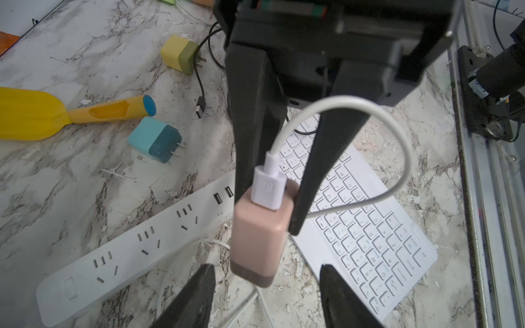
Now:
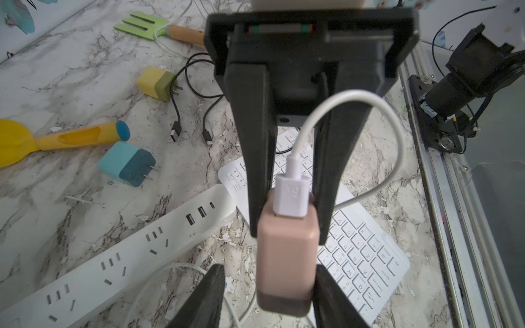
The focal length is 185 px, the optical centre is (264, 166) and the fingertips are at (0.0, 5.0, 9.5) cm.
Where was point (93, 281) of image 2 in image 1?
[132, 251]
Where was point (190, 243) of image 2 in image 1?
[218, 221]
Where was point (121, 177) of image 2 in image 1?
[151, 153]
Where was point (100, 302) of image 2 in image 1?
[139, 270]
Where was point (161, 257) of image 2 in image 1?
[191, 232]
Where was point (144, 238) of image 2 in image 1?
[175, 214]
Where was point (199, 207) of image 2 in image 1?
[226, 186]
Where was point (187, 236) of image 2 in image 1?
[215, 214]
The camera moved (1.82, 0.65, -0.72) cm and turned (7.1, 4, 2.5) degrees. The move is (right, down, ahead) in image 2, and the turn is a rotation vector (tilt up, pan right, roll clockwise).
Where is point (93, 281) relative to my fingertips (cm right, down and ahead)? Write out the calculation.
Same point in image 1: (132, 251)
Lens distortion: small
Corrected for the turn = (132, 251) rotated by (-7.1, -4, -2.5) degrees = (105, 294)
Shift in y = 294 − 281 = 13 px
Pixels from centre = 294 − 166 = 128 px
Depth = (focal length × move down − pixels from centre × move ahead) ÷ shift = (185 × 0.65 − 128 × (-0.72)) ÷ 13 = (120.25 − (-92.16)) ÷ 13 = 212.41 ÷ 13 = 16.3 cm
Right of the camera ≈ -15.2 cm
Down from the camera ≈ 9.5 cm
Offset = (right, down, depth) − fingertips = (-15.2, 9.5, 16.3) − (0.0, 5.0, 9.5) = (-15.2, 4.5, 6.8) cm
Between the fingers? no
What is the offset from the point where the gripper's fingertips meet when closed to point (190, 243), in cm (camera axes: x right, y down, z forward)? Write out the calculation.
Same point in image 1: (218, 221)
Lens distortion: small
Corrected for the turn = (218, 221) rotated by (-7.1, -4, -2.5) degrees = (205, 251)
Shift in x = 205 − 190 = 15 px
Pixels from centre = 205 − 264 = -59 px
Depth = (focal length × move right − pixels from centre × move ahead) ÷ shift = (185 × 1.82 − (-59) × (-0.72)) ÷ 15 = (336.7 − 42.48) ÷ 15 = 294.22 ÷ 15 = 19.6 cm
Right of the camera ≈ -7.9 cm
Down from the camera ≈ 7.7 cm
Offset = (right, down, depth) − fingertips = (-7.9, 7.7, 19.6) − (0.0, 5.0, 9.5) = (-7.9, 2.7, 10.1) cm
Between the fingers? no
